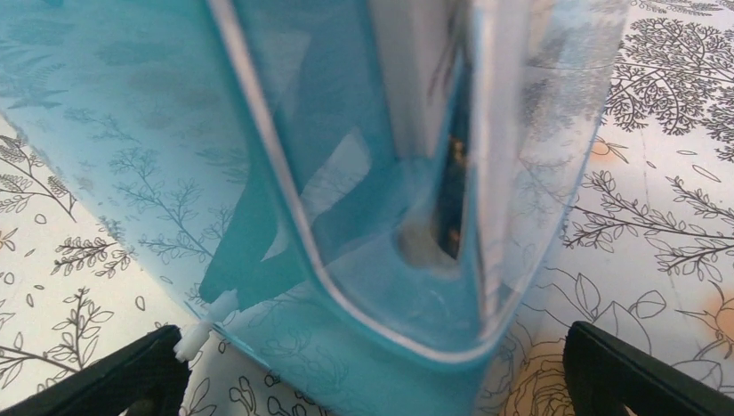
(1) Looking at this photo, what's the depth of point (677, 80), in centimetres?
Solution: 15.2
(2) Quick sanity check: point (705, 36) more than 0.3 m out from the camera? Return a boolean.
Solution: false
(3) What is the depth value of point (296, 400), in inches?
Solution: 3.8
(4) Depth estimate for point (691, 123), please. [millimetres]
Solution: 138
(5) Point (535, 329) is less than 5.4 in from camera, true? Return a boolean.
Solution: true
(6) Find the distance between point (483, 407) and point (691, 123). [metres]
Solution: 0.130
